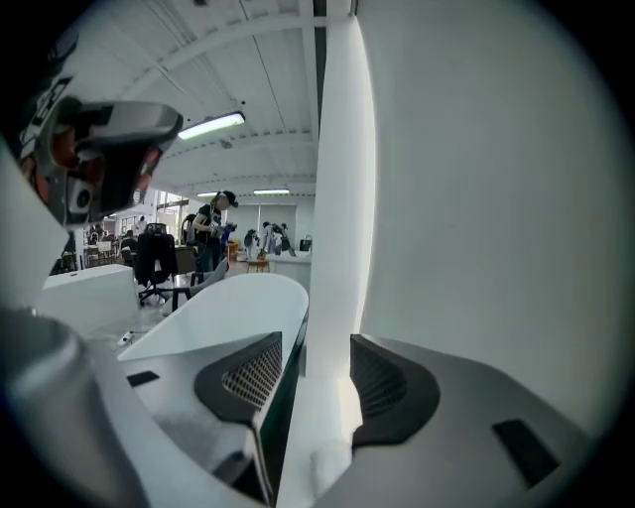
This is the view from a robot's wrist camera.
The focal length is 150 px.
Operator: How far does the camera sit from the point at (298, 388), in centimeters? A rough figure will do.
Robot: Approximately 42 centimeters.
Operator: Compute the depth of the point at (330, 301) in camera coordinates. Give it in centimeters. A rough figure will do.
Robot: Close to 46 centimeters.
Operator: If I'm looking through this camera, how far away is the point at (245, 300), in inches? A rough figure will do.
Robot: I'd say 35 inches.
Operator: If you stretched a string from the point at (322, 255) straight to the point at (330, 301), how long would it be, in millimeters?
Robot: It comes to 146 millimeters.
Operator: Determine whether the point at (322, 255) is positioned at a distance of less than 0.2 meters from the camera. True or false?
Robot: False
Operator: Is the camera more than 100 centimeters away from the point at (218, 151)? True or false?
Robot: True
